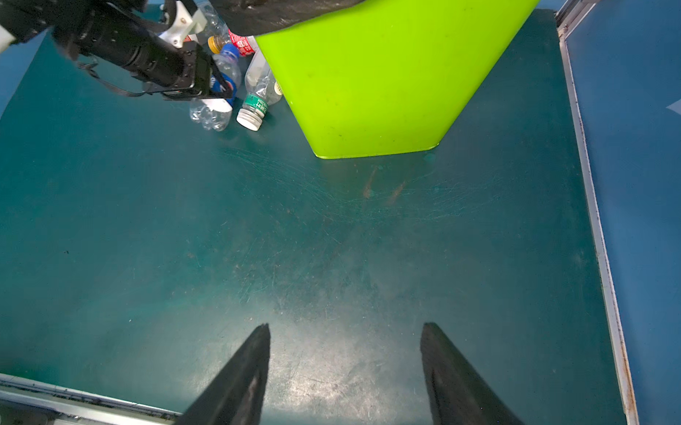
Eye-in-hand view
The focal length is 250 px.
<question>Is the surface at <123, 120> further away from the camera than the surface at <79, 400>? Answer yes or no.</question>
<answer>yes</answer>
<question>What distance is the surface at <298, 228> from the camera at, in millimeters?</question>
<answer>about 408 millimetres</answer>
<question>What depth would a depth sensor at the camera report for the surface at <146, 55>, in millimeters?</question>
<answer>about 301 millimetres</answer>
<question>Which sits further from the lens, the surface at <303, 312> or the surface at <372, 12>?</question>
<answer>the surface at <303, 312></answer>
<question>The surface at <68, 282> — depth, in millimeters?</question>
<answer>about 420 millimetres</answer>
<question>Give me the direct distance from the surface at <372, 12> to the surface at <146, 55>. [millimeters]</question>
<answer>about 299 millimetres</answer>
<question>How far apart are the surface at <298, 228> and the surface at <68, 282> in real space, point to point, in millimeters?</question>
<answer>about 398 millimetres</answer>
